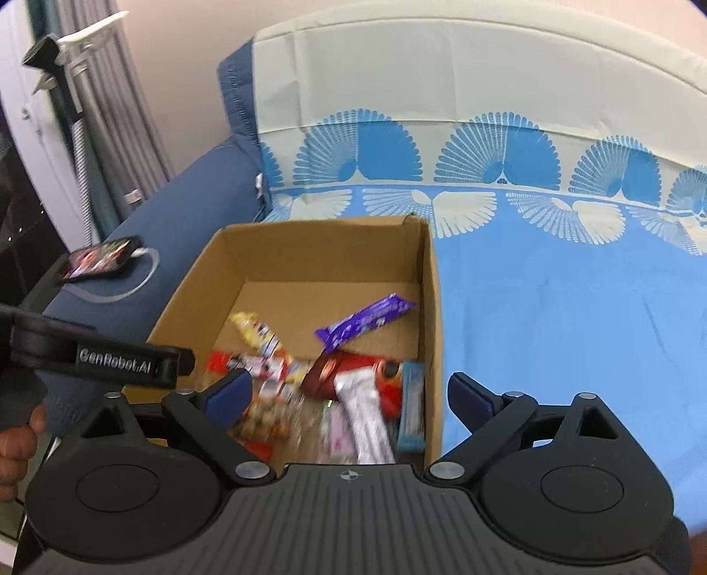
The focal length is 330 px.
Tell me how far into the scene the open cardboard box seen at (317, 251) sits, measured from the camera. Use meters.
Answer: 0.438 metres
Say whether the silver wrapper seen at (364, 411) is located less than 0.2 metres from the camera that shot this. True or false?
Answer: false
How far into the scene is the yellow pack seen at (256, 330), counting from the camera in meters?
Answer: 0.389 metres
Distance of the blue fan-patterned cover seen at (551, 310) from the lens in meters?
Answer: 0.398 metres
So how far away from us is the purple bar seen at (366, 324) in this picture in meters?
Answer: 0.386 metres
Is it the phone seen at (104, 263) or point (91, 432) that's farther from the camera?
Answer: the phone seen at (104, 263)
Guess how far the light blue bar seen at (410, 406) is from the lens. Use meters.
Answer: 0.300 metres
